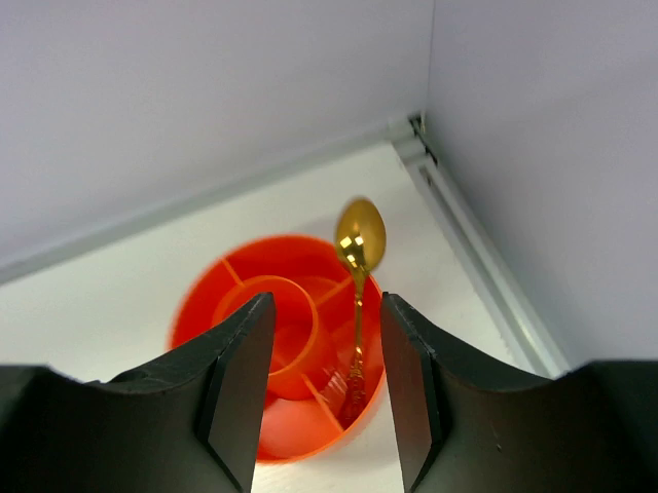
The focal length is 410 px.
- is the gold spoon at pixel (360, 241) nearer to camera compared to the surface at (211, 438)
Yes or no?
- No.
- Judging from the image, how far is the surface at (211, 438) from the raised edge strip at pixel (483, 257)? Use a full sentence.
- A string stretched from the surface at (211, 438) to the raised edge strip at pixel (483, 257) would measure 35.0 cm.
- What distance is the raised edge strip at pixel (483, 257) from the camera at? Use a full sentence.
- The camera sees the raised edge strip at pixel (483, 257) at a depth of 37.9 cm.
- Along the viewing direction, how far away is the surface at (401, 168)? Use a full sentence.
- Looking through the camera, the surface at (401, 168) is about 41.7 cm away.
